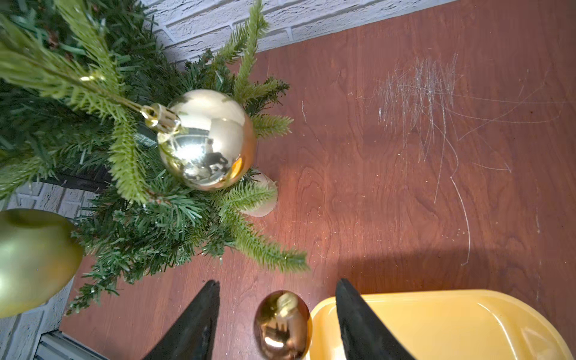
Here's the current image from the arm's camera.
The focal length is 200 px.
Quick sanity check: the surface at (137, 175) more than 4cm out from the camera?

Yes

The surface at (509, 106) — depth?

I'd estimate 29.3cm.

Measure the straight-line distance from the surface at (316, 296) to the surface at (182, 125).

About 31.6cm.

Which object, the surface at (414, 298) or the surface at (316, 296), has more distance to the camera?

The surface at (316, 296) is farther.

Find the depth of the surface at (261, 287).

35.6cm, roughly.

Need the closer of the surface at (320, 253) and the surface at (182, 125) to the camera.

The surface at (182, 125) is closer to the camera.

